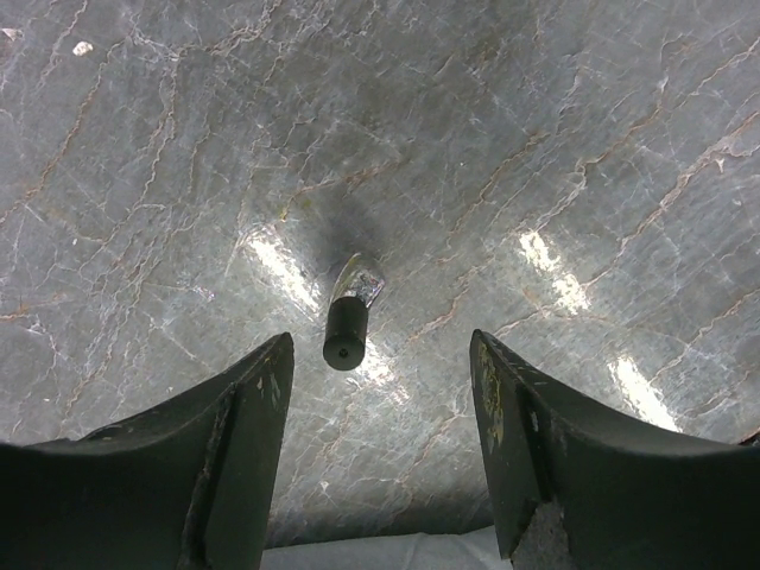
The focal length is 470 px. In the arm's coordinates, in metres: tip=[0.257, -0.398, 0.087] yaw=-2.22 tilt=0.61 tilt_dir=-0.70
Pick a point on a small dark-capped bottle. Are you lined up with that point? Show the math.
Small dark-capped bottle: at (346, 336)
Where the gripper would land if lowered straight down: (378, 297)
Gap right in the image ~ -0.011 m
Gap up in the image ~ 0.000 m
Image right, in the arm's axes = (cos(yaw), sin(yaw)) = (cos(-2.22), sin(-2.22)) = (-0.605, -0.797)
Image up, in the arm's axes = (-sin(yaw), cos(yaw)) = (0.797, -0.605)
Move = gap right * image right + gap up * image up = -0.011 * (-0.605, -0.797) + 0.000 * (0.797, -0.605) = (0.007, 0.009) m
Goal = tip + move = (0.257, -0.398) + (0.007, 0.009) = (0.264, -0.389) m
Distance to move = sqrt(0.007**2 + 0.009**2) = 0.011 m
Lined up (within 0.02 m)? 0.011 < 0.02, so yes
